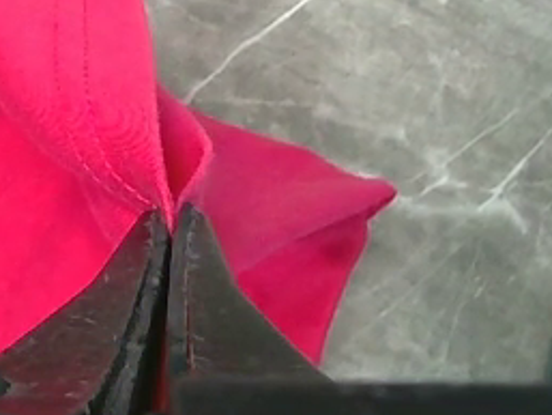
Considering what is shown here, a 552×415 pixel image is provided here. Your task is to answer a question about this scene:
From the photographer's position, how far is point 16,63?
0.650ft

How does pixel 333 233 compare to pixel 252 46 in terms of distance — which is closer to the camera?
pixel 333 233

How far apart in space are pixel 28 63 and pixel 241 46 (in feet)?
0.550

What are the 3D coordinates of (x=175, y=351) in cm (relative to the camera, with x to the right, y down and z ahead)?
(-1.1, 1.5, 8.8)

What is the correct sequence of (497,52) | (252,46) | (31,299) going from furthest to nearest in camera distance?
(497,52)
(252,46)
(31,299)

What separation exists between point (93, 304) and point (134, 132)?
80mm

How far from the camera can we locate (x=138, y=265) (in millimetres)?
116

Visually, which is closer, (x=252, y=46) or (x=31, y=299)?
(x=31, y=299)

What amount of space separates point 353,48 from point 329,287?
0.106 metres

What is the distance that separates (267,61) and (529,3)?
12.8cm

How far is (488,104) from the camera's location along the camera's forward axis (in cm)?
38.2

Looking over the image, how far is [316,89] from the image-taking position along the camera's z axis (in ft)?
1.186

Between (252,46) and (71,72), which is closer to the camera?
(71,72)

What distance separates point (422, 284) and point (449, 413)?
0.338 metres

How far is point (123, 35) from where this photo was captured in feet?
0.622

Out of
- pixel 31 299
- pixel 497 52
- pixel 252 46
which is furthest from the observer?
pixel 497 52

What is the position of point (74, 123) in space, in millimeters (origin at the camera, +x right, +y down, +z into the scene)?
(-46, -19, 187)

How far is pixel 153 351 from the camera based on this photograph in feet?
0.311

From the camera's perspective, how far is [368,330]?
360 mm

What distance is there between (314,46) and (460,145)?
0.078 meters

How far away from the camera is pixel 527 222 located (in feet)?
1.255

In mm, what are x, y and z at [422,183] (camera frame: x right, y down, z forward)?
(62, -11, 371)

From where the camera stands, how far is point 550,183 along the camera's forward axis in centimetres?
38.7
